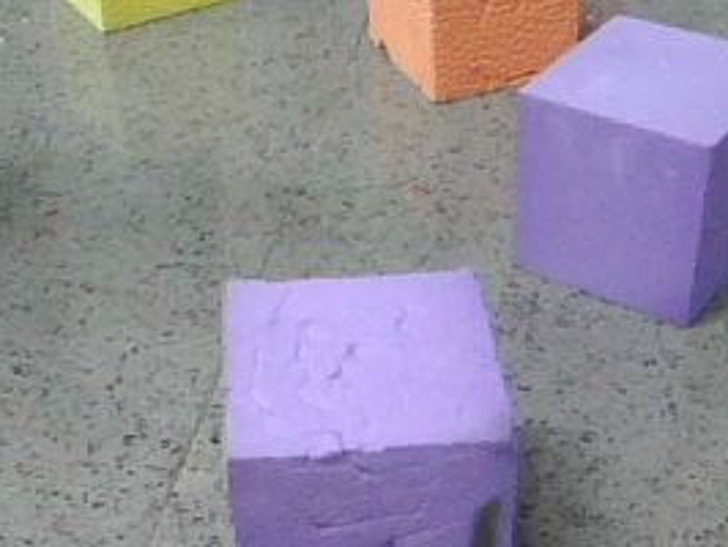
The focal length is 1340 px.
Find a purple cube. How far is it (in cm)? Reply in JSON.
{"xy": [652, 138], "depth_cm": 35.8}
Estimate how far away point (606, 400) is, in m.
0.363
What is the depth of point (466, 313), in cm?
29.8
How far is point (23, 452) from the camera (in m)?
0.350
